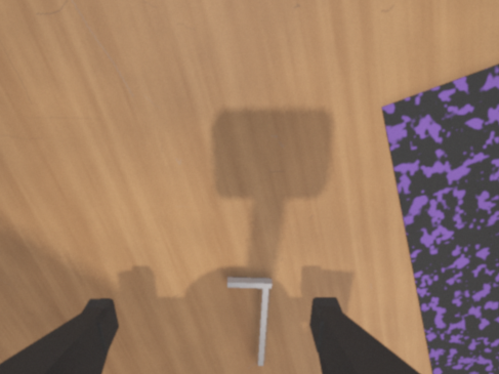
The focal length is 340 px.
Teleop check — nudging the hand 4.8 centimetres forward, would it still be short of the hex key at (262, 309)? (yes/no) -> No
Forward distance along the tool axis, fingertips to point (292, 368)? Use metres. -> 0.041 metres from the fingertips.
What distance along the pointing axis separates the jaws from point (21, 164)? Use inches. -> Close to 1.8 inches.
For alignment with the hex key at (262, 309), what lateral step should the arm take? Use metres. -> Roughly 0.023 metres right for the hex key at (262, 309).
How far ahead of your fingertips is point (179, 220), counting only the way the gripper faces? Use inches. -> Roughly 1.8 inches ahead of the tips.
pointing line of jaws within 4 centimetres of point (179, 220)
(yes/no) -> Yes
